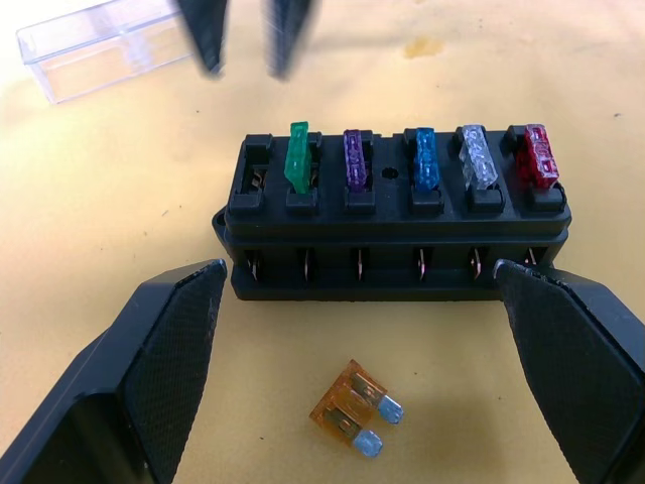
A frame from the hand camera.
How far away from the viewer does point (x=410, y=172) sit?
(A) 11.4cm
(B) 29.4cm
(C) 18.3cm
A

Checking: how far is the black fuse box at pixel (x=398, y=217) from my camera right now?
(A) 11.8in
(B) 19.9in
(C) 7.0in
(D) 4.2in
D

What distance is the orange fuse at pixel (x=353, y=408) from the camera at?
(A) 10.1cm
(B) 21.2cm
A

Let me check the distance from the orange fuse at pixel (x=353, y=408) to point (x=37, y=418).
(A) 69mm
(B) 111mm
A

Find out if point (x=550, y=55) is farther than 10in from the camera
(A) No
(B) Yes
A

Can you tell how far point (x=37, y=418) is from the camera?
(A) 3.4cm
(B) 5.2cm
B

